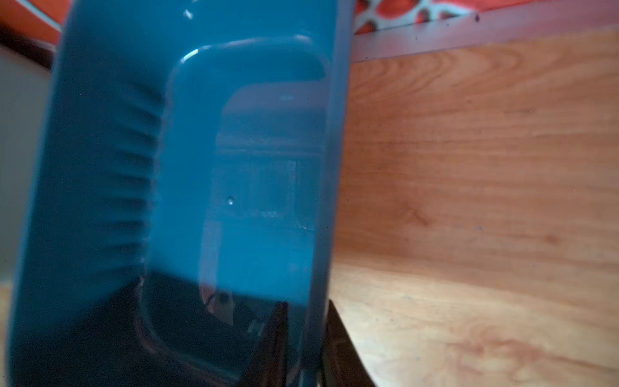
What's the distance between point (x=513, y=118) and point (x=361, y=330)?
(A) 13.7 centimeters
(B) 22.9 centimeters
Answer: (A)
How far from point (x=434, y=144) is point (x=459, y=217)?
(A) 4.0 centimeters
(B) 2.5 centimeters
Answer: (A)
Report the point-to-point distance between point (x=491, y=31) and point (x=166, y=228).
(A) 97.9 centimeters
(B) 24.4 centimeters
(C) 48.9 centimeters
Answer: (B)
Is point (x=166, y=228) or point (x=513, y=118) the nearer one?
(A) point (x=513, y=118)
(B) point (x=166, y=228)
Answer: (A)
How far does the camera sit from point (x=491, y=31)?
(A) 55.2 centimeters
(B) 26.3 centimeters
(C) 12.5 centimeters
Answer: (C)
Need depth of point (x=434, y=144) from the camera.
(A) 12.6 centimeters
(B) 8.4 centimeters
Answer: (A)
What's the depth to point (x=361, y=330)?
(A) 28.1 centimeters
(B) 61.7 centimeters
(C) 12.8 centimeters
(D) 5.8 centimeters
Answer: (C)
